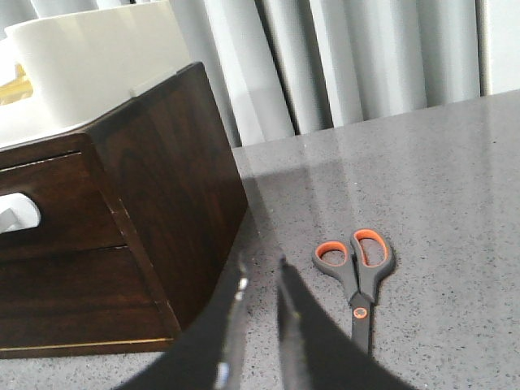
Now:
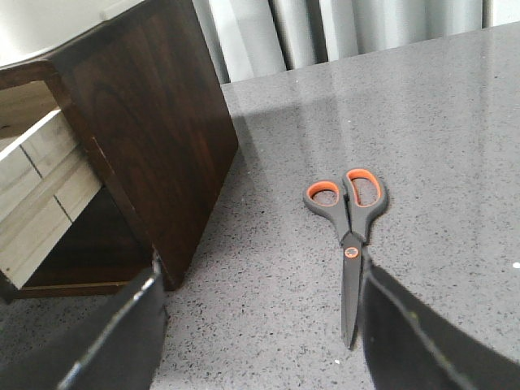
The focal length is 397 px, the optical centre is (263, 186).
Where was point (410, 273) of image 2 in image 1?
[419, 334]
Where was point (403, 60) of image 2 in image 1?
[405, 126]
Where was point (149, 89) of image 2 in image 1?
[168, 156]
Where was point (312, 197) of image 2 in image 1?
[321, 257]
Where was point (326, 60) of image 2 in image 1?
[332, 126]
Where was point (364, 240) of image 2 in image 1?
[372, 300]
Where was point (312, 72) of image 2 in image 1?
[319, 137]
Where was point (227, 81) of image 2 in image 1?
[239, 145]
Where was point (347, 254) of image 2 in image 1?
[356, 315]
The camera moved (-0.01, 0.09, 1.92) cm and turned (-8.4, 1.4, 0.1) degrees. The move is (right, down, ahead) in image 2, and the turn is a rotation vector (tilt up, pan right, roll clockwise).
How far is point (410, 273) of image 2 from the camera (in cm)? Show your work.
Match in image 1: (419, 334)
Lens distortion: small
With the camera's turn undone = (419, 334) rotated by (8.4, -1.4, -0.1) degrees = (402, 269)
Shift in x = 402 - 410 = -8 px, too small to triangulate
Estimated depth: about 30.1 cm
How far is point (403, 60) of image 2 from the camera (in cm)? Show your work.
Match in image 1: (405, 126)
Lens distortion: small
With the camera's turn undone = (405, 126) rotated by (8.4, -1.4, -0.1) degrees = (399, 65)
Shift in y = 65 - 60 = 5 px, too small to triangulate
Estimated depth: about 62.9 cm
